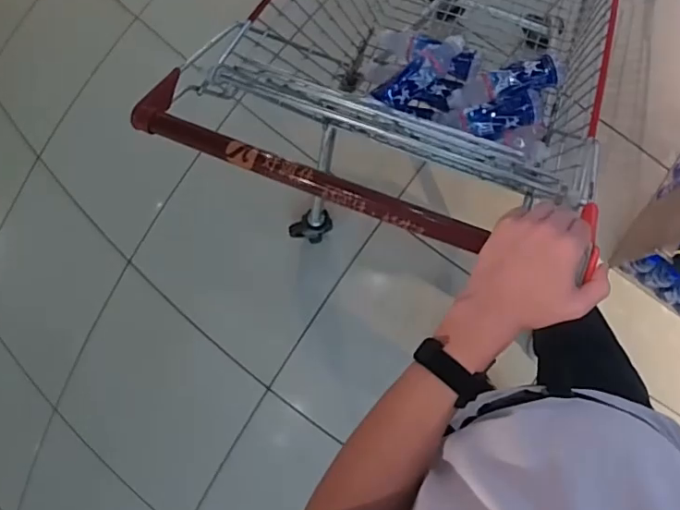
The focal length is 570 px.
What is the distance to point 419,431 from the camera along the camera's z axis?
0.45m

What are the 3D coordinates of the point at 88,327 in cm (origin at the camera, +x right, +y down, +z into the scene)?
(-80.7, 22.0, 164.0)

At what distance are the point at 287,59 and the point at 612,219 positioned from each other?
3.356 feet

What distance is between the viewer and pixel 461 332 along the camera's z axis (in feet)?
1.55

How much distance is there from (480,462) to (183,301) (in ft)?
4.33

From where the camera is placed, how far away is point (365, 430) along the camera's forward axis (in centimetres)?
47.1

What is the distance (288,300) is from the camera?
1.55 m

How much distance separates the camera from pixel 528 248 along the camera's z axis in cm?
47.4

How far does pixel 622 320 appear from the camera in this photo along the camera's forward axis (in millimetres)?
1487

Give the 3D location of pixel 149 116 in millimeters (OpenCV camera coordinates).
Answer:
(-234, -151, 631)

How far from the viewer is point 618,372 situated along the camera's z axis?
737mm

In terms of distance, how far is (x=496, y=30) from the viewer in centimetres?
109.9

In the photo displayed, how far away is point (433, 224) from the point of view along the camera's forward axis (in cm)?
54.0

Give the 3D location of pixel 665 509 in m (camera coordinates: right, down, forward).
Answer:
(0.191, 0.168, 0.290)
